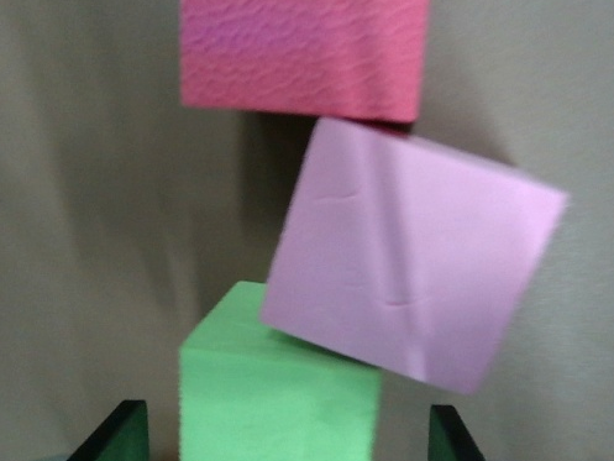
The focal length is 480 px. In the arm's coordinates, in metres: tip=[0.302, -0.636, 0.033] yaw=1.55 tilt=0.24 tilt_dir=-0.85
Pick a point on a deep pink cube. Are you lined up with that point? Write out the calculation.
Deep pink cube: pixel (304, 25)
Spot straight below the gripper: (289, 428)
Offset right in the image: about 0.012 m
Offset up in the image: about 0.124 m
Image right, in the arm's axes = (cos(yaw), sin(yaw)) = (cos(1.55), sin(1.55)) = (0.021, 1.000)
Image up, in the arm's axes = (-sin(yaw), cos(yaw)) = (-1.000, 0.021)
Move = offset right * image right + offset up * image up = 0.012 * (0.021, 1.000) + 0.124 * (-1.000, 0.021) = (-0.124, 0.015) m
Target = tip + move = (0.302, -0.636) + (-0.124, 0.015) = (0.178, -0.621) m
Length of the move = sqrt((-0.124)^2 + 0.015^2) = 0.125 m
Lined up (within 0.02 m)? 0.125 >= 0.02, so no
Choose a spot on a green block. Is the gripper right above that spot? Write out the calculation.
Green block: pixel (277, 434)
Spot straight below the gripper: (289, 428)
Offset right in the image: about 0.001 m
Offset up in the image: about 0.011 m
Image right, in the arm's axes = (cos(yaw), sin(yaw)) = (cos(1.55), sin(1.55)) = (0.021, 1.000)
Image up, in the arm's axes = (-sin(yaw), cos(yaw)) = (-1.000, 0.021)
Move = offset right * image right + offset up * image up = 0.001 * (0.021, 1.000) + 0.011 * (-1.000, 0.021) = (-0.011, 0.001) m
Target = tip + move = (0.302, -0.636) + (-0.011, 0.001) = (0.291, -0.635) m
Length of the move = sqrt((-0.011)^2 + 0.001^2) = 0.011 m
Lined up (within 0.02 m)? 0.011 < 0.02, so yes
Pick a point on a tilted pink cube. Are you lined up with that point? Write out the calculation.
Tilted pink cube: pixel (414, 253)
Spot straight below the gripper: (289, 428)
Offset right in the image: about 0.040 m
Offset up in the image: about 0.069 m
Image right, in the arm's axes = (cos(yaw), sin(yaw)) = (cos(1.55), sin(1.55)) = (0.021, 1.000)
Image up, in the arm's axes = (-sin(yaw), cos(yaw)) = (-1.000, 0.021)
Move = offset right * image right + offset up * image up = 0.040 * (0.021, 1.000) + 0.069 * (-1.000, 0.021) = (-0.068, 0.041) m
Target = tip + move = (0.302, -0.636) + (-0.068, 0.041) = (0.234, -0.595) m
Length of the move = sqrt((-0.068)^2 + 0.041^2) = 0.079 m
Lined up (within 0.02 m)? 0.079 >= 0.02, so no
